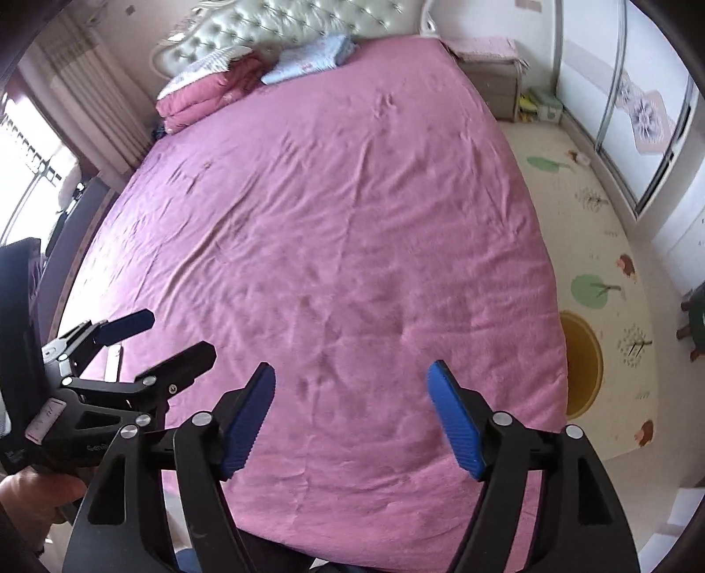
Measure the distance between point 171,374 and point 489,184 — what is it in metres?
0.59

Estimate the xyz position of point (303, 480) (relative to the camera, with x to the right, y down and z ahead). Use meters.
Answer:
(-0.069, 0.273, 0.329)

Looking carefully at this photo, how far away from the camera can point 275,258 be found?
0.52 m

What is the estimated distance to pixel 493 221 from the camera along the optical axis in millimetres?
440

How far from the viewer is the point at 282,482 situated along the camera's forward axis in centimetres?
33.4

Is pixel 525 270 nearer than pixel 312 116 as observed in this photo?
Yes

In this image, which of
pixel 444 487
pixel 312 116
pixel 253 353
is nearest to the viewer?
pixel 444 487

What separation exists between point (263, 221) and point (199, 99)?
1293mm

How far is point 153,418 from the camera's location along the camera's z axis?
7.7cm

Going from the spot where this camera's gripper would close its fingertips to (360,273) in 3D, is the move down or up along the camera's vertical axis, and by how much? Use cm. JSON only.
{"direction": "up", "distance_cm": 7.4}

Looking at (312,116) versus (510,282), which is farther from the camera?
(312,116)

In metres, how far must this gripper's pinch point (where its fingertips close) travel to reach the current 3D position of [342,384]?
0.27

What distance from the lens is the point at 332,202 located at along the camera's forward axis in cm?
54.6

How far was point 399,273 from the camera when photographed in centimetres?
43.9

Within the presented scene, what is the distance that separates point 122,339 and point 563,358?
0.55 m

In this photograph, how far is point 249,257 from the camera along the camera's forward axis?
547 millimetres

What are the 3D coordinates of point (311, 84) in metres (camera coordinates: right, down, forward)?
(-0.176, -0.956, 0.939)

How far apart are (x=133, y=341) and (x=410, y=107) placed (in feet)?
3.40

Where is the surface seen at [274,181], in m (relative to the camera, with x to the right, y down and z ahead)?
(-0.196, -0.295, 0.635)

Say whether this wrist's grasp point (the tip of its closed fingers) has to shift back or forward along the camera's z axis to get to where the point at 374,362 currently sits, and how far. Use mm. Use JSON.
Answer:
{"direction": "forward", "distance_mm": 256}

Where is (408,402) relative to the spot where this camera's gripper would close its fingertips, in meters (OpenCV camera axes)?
(0.079, 0.110, 0.218)

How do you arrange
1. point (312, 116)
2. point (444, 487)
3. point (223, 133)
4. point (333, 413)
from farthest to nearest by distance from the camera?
point (223, 133) → point (312, 116) → point (333, 413) → point (444, 487)

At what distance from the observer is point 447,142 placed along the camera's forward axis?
54.9 cm

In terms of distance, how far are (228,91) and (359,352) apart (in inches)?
62.86

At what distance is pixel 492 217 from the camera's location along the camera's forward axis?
443 millimetres

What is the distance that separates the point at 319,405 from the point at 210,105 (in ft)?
5.50

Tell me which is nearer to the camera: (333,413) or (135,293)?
(333,413)
